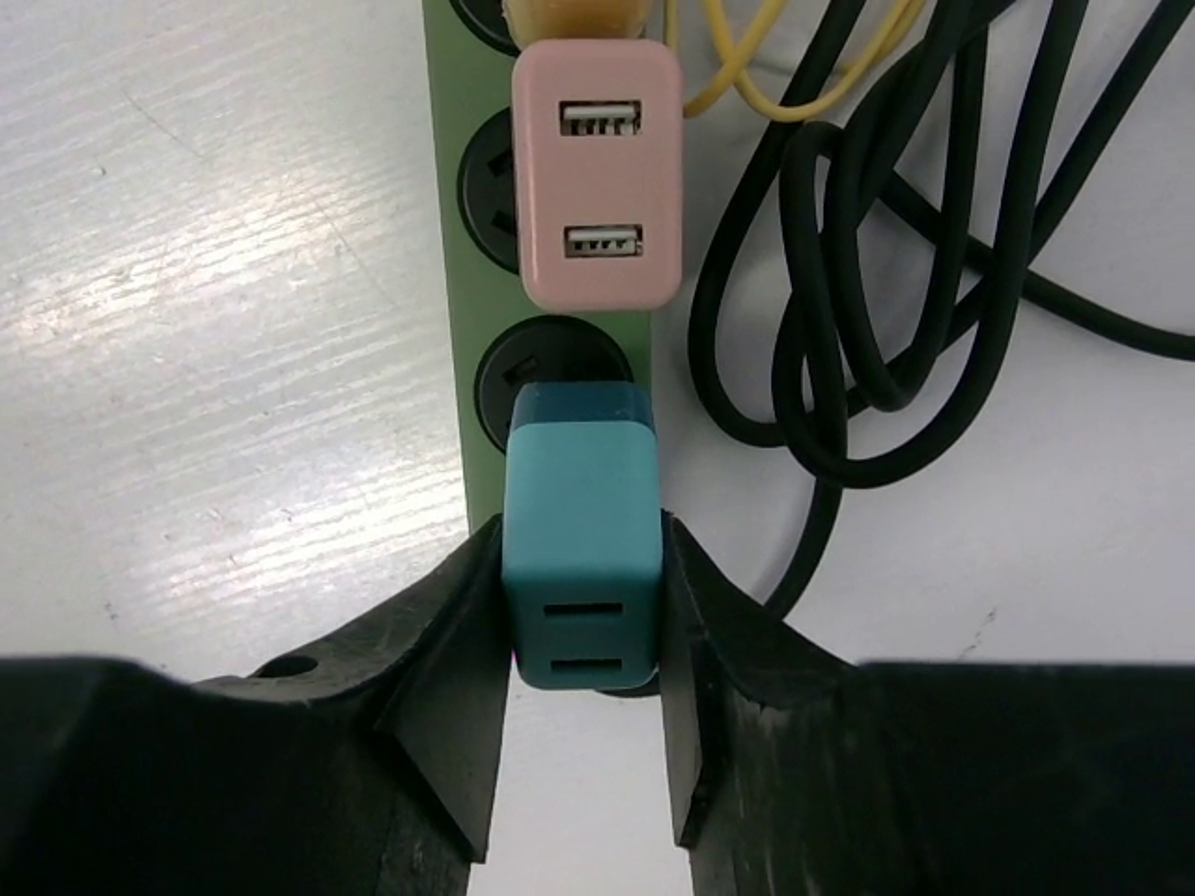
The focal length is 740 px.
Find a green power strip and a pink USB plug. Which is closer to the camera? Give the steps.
Green power strip: pixel (449, 224), depth ≈ 15.5 cm
Pink USB plug: pixel (598, 178), depth ≈ 11.2 cm
Compare the depths: 11.2 < 15.5
Answer: pink USB plug
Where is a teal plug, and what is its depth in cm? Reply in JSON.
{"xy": [583, 551], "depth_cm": 12.1}
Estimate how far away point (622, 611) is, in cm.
12.5
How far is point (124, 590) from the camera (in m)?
0.20
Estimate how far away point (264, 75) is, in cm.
17.0
